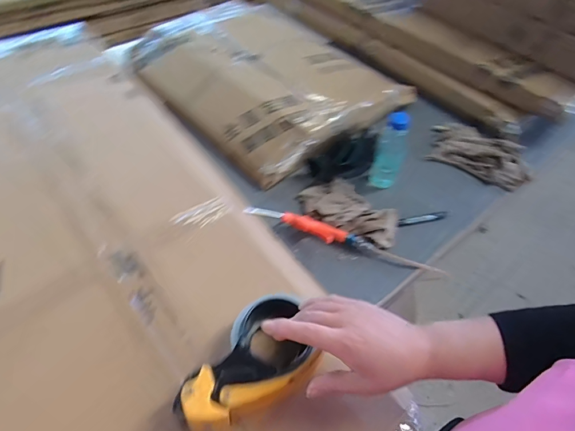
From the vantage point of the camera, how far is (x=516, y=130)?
104.3cm

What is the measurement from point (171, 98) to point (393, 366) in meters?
1.04

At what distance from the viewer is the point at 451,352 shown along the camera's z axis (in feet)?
1.14

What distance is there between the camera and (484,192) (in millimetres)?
927

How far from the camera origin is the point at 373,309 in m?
0.38

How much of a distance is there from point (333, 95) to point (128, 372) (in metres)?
0.99

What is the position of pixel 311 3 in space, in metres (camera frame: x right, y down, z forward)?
(0.088, -0.741, 1.326)

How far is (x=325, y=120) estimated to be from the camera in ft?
3.14

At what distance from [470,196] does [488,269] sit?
0.86 m

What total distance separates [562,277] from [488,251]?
351 mm

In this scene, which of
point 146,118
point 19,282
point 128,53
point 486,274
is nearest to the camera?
point 19,282

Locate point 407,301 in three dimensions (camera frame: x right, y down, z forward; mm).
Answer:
(469, 335, 1435)

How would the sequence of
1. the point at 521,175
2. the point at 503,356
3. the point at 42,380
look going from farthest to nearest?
the point at 521,175, the point at 42,380, the point at 503,356

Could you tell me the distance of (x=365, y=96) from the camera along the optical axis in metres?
1.16

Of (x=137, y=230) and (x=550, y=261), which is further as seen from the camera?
(x=550, y=261)

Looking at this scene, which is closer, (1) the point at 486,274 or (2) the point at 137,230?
(2) the point at 137,230

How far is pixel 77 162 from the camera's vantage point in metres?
0.65

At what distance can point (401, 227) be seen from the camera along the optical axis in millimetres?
848

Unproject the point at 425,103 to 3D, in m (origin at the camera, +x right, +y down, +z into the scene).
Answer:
(0.421, -0.340, 1.118)

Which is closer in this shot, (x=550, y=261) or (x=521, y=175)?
(x=521, y=175)

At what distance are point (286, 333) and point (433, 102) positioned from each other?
1.02m

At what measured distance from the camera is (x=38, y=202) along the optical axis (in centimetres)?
60.5

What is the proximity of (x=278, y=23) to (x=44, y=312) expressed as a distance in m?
1.26
